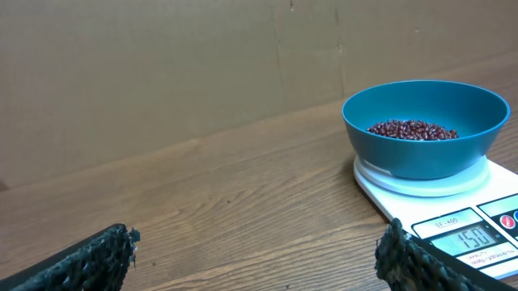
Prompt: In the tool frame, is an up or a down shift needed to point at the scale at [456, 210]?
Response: down

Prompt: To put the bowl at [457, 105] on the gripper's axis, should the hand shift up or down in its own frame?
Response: down

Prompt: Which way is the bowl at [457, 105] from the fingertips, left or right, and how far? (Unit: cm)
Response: 25.5 right

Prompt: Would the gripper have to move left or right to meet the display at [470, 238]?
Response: right

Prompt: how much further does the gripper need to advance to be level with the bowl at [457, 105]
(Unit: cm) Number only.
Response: 25.5

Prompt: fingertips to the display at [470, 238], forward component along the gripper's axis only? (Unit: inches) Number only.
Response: 4.3

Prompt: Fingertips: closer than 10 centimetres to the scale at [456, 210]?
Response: No.

